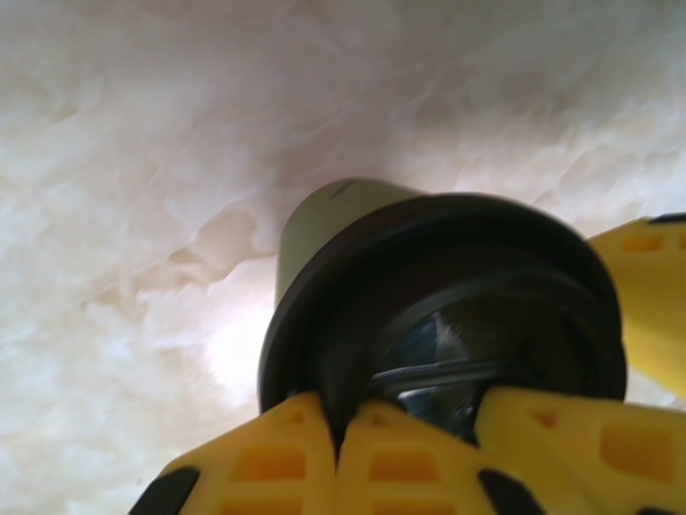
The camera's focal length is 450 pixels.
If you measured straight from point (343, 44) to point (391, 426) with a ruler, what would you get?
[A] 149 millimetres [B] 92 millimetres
[A] 149 millimetres
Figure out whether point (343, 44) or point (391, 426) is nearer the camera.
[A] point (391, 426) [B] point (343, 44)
[A] point (391, 426)
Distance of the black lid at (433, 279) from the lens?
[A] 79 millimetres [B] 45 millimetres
[A] 79 millimetres
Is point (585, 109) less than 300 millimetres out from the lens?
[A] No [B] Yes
[B] Yes
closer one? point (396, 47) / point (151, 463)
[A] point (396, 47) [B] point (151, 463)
[A] point (396, 47)
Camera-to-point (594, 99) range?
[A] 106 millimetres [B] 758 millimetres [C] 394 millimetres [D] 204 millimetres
[D] 204 millimetres
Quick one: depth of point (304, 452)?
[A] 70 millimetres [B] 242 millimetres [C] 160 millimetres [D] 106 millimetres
[A] 70 millimetres
